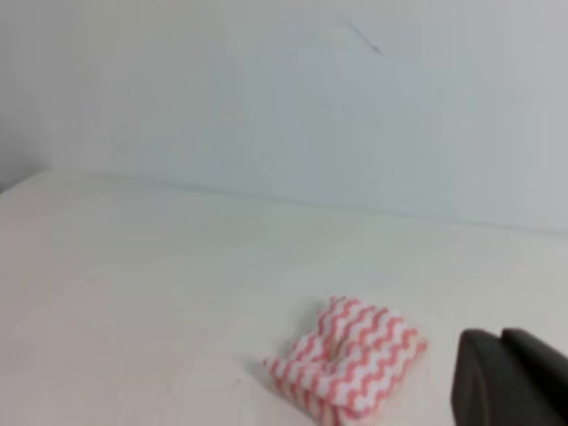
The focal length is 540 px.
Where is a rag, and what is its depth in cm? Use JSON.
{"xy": [347, 367], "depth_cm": 39.8}
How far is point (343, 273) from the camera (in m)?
0.533
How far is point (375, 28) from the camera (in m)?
0.532
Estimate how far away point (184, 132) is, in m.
0.680
